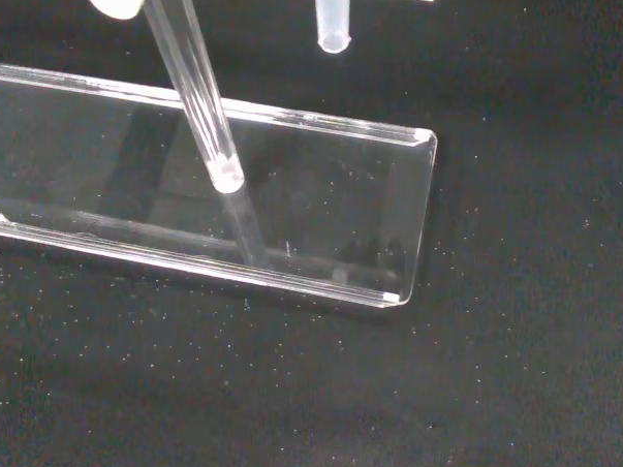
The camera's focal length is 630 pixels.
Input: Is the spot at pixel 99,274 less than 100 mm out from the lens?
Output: No.
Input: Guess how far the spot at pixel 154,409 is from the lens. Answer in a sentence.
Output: The range from the camera to the spot at pixel 154,409 is 276 mm.
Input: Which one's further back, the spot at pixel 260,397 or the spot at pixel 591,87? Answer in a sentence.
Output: Checking the spot at pixel 260,397 against the spot at pixel 591,87, the farther from the camera turns out to be the spot at pixel 591,87.
